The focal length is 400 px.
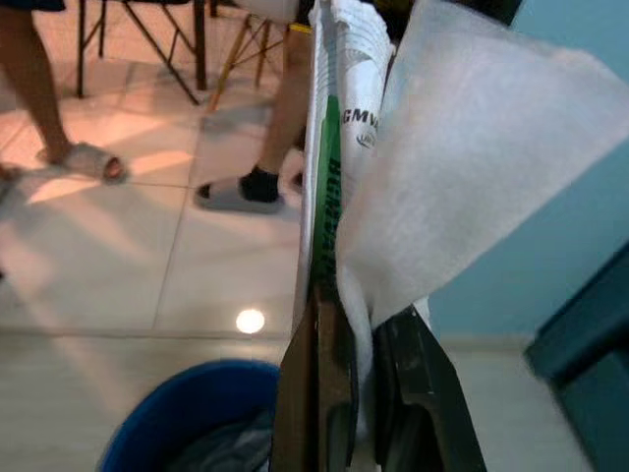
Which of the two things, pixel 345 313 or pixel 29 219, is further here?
pixel 29 219

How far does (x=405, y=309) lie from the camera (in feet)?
0.245

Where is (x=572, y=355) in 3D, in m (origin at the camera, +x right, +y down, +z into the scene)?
(0.548, 0.268, 0.859)

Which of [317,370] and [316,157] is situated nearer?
[317,370]

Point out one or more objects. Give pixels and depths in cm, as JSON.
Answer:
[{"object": "flat white-and-green packet", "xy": [334, 148], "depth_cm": 11.6}]

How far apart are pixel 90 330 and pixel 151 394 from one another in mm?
440

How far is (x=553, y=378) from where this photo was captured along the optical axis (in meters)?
0.928

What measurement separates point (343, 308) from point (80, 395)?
36.01 inches

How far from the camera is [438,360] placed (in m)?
0.072

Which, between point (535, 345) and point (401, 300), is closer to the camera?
point (401, 300)

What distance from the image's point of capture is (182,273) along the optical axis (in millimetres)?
966

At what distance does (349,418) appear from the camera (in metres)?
0.064

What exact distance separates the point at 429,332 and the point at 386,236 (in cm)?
2.3

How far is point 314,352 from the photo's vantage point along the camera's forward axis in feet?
0.230

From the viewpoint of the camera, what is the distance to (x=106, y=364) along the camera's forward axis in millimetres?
818

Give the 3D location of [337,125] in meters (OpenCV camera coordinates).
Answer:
(0.006, -0.031, 0.119)

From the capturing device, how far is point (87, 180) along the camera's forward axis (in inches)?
44.40

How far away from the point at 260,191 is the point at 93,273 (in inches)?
18.39
